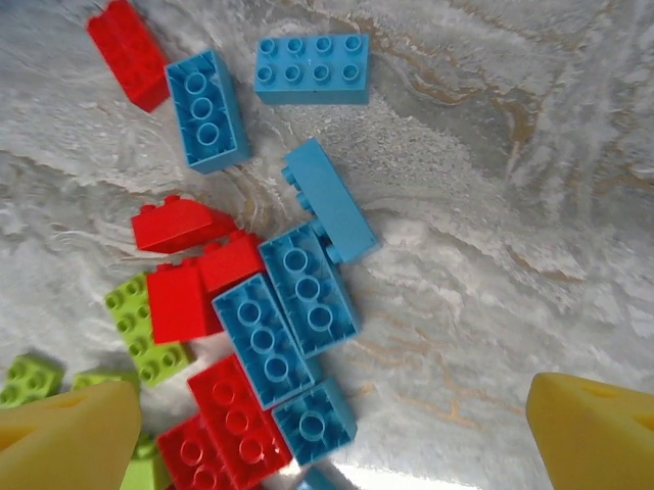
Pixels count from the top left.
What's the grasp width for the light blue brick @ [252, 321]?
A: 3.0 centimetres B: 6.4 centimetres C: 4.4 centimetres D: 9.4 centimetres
A
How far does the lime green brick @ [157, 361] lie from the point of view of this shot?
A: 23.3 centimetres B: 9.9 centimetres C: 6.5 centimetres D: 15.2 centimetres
A
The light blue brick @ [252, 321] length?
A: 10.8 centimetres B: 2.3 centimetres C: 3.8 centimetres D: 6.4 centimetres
D
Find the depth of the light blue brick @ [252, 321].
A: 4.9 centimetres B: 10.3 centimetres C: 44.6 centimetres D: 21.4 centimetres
D
